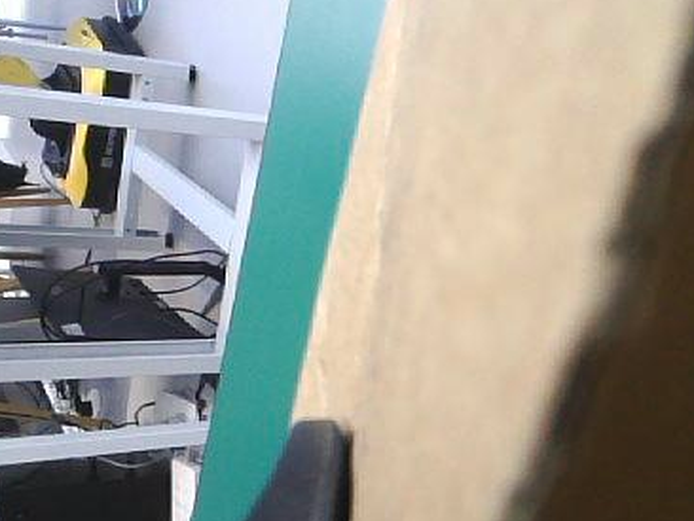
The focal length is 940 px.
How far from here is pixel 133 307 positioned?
341.7cm

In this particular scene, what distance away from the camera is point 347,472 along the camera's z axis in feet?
0.34

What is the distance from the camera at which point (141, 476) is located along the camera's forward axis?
3044mm

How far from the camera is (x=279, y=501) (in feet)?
0.31

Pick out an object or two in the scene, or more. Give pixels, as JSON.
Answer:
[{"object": "board", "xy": [564, 122]}]

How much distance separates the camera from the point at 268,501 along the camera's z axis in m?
0.10
